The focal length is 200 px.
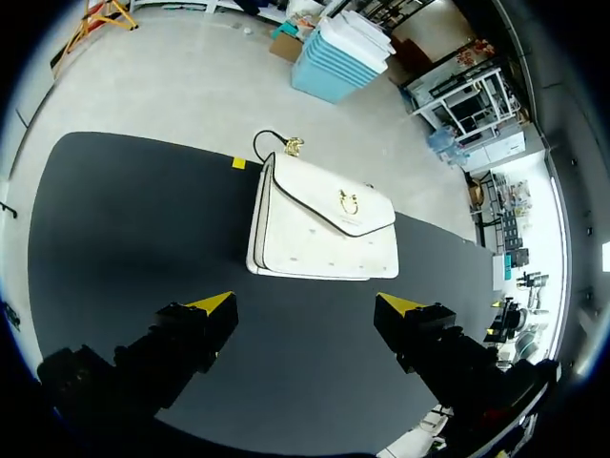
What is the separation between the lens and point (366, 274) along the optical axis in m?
0.232

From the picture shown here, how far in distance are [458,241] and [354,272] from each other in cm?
65.5

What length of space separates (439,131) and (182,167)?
3.693 m

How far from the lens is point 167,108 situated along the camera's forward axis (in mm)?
841

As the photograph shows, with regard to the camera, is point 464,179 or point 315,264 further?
point 464,179

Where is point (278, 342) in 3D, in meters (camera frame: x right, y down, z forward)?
(-0.033, 0.148, 0.229)

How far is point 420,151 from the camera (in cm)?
238.2

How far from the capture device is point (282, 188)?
0.653 feet

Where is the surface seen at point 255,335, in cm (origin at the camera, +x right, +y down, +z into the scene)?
(-6.0, 13.3, 21.7)

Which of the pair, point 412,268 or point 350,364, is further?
point 412,268

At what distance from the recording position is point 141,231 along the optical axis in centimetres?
17.3

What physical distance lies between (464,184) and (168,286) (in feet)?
17.386

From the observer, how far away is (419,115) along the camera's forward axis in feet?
9.202

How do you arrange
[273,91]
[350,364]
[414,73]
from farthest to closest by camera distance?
[414,73], [273,91], [350,364]

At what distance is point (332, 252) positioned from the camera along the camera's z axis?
214 millimetres

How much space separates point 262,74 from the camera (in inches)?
48.71

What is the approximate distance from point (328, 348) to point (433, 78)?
12.223 feet
